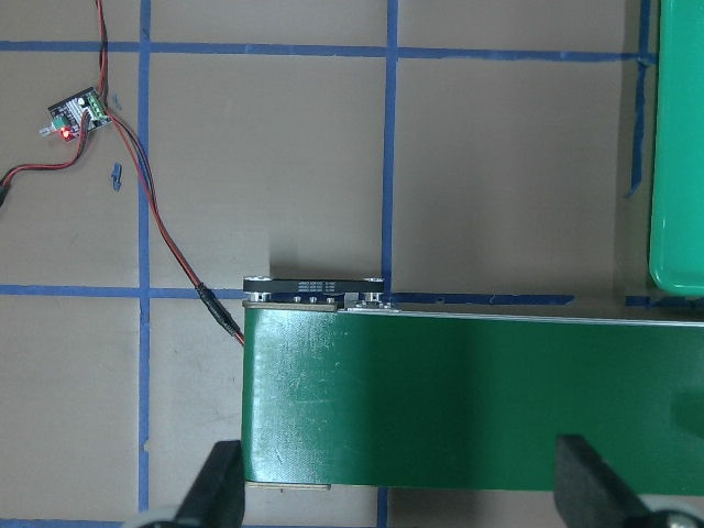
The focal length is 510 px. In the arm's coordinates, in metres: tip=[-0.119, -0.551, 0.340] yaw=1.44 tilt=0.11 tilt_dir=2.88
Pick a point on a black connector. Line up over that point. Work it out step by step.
Black connector: pixel (211, 301)
Going straight down, the gripper lands at: (368, 333)
Error right in the picture ≈ -0.151 m
Error up in the picture ≈ 0.023 m
Picture right, in the arm's axes = (cos(yaw), sin(yaw)) = (cos(1.44), sin(1.44)) = (0.130, 0.991)
Picture up, in the arm's axes = (-sin(yaw), cos(yaw)) = (-0.991, 0.130)
Move = error right × picture right + error up × picture up = -0.151 × (0.130, 0.991) + 0.023 × (-0.991, 0.130) = (-0.042, -0.147) m
Goal = tip + move = (-0.119, -0.551) + (-0.042, -0.147) = (-0.161, -0.698) m
Distance to move = √((-0.042)² + (-0.147)²) = 0.153 m
Lined up to begin with (within 0.02 m)? 0.153 ≥ 0.02, so no
